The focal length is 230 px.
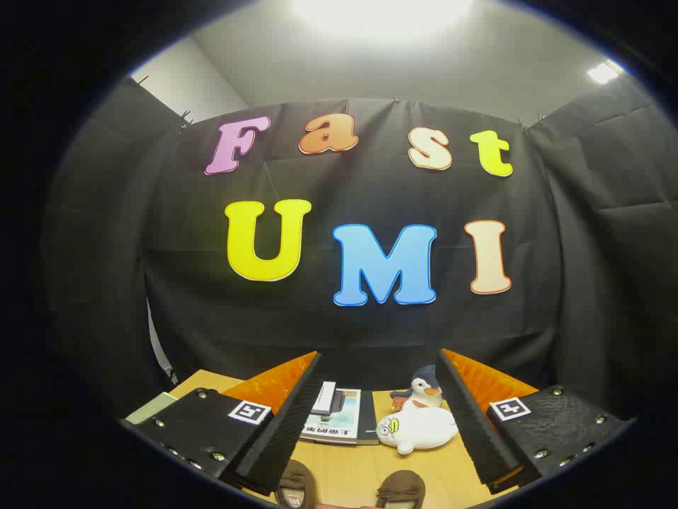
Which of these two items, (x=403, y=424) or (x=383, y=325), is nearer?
(x=403, y=424)

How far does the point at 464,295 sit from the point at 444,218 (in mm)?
321

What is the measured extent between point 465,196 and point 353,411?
885 millimetres

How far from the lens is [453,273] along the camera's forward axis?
28.62 inches

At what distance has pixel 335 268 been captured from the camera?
774 mm

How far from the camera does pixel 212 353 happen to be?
0.78m

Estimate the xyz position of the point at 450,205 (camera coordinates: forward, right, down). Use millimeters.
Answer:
(745, 391, -208)

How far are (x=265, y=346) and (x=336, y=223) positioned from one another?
572 mm

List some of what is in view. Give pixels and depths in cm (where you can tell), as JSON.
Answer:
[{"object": "white plush seal", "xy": [418, 429], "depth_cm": 34.2}, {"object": "wooden table", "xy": [349, 473]}, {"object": "pale green sheet", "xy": [150, 408]}, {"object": "small penguin toy", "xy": [424, 391], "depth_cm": 43.3}, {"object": "book", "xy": [340, 416], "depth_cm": 45.5}]

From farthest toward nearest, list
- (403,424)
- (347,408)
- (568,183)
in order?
(568,183), (347,408), (403,424)

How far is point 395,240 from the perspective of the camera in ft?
2.49

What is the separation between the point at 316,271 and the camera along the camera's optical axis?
30.66 inches

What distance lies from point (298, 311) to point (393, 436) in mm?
543

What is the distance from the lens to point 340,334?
75.5cm

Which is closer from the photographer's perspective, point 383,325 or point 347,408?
point 347,408

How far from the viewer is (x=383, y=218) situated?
0.77 m

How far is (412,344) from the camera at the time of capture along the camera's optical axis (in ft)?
2.39

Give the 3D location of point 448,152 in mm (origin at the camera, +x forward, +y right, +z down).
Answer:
(759, 411, -474)
